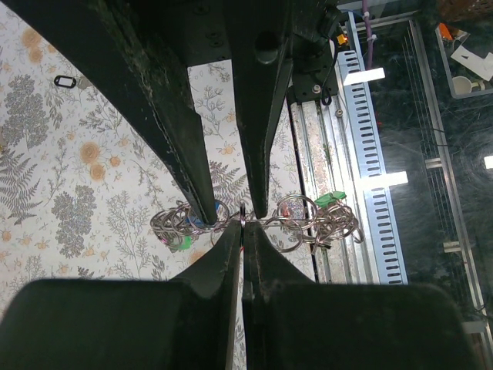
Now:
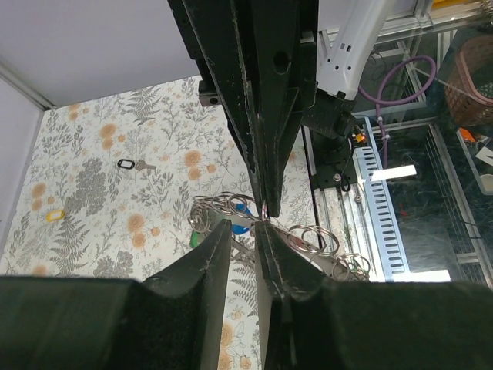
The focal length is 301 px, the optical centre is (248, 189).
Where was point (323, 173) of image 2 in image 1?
[300, 85]
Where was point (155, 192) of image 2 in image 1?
[107, 115]
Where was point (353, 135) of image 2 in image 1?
[336, 36]
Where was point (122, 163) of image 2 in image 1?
[60, 81]
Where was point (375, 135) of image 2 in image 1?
[359, 33]
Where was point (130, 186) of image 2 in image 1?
[76, 110]
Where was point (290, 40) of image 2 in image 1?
moved
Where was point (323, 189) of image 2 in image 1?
[300, 103]
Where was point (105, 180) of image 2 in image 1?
[42, 104]
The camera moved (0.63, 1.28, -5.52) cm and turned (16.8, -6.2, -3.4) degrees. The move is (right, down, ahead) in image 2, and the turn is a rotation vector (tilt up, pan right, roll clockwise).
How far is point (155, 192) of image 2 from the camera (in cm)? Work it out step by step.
Same point in image 1: (107, 115)
Lens distortion: small
Without the rotation = (107, 115) rotated by (-16.8, 6.2, 3.4) degrees = (150, 199)
Disparity in y = 199 - 192 = 7 px, too small to triangulate
Depth by eye ≈ 64.7 cm
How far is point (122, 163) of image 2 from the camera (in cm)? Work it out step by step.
Same point in image 1: (60, 81)
Lens distortion: small
Without the rotation = (60, 81) rotated by (-16.8, 6.2, 3.4) degrees = (116, 168)
Disparity in x = 116 - 122 = -6 px, too small to triangulate
Depth by eye ≈ 70.1 cm
